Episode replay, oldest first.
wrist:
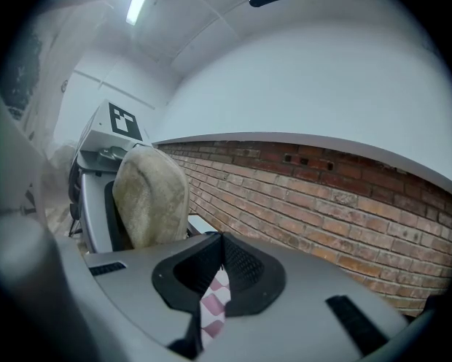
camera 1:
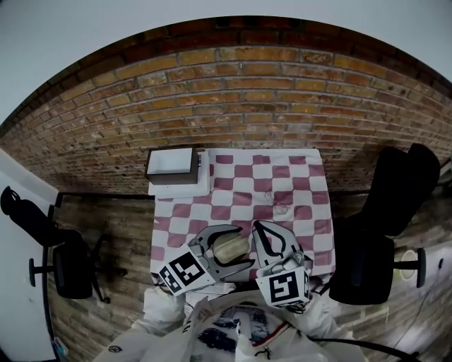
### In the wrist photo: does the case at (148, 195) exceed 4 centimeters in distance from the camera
yes

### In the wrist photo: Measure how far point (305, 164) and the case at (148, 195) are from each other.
approx 55.6 centimeters

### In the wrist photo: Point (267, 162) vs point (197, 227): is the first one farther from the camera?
yes

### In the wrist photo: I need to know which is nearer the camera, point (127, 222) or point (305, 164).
Point (127, 222) is nearer the lens.

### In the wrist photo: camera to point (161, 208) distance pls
Approximately 6.8 centimeters.

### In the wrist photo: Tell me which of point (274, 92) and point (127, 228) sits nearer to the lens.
Pretty sure it's point (127, 228).

